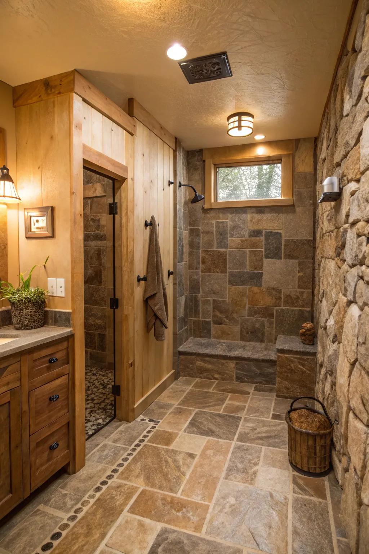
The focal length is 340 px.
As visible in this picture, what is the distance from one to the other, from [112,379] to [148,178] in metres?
2.19

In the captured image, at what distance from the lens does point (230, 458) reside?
2.35 metres

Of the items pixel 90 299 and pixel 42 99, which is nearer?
pixel 42 99

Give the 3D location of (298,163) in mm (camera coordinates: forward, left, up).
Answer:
(3764, -1264, 1252)

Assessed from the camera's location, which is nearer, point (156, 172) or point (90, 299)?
point (156, 172)

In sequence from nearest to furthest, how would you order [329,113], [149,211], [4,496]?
1. [4,496]
2. [329,113]
3. [149,211]

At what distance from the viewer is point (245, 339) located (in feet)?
13.3

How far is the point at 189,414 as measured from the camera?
2998 millimetres

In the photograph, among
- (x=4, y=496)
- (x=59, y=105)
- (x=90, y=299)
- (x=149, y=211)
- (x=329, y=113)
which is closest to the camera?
(x=4, y=496)

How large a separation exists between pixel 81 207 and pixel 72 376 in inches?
43.3

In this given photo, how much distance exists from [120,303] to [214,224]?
69.6 inches

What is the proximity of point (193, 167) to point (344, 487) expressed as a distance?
137 inches

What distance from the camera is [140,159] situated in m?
2.91

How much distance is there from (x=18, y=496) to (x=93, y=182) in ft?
10.3

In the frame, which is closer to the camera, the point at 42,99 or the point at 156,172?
the point at 42,99

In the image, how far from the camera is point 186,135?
3.61 m

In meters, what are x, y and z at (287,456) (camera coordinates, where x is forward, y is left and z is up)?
(2.37, -0.72, -1.25)

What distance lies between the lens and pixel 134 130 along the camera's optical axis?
2.78 metres

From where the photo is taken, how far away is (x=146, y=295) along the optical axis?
3.00m

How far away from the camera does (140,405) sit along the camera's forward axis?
9.74 feet

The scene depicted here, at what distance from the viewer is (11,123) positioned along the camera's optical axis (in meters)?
2.31

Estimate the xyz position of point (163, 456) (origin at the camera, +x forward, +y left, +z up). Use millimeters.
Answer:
(2371, 150, -1249)

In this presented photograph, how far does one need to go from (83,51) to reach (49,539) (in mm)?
2633
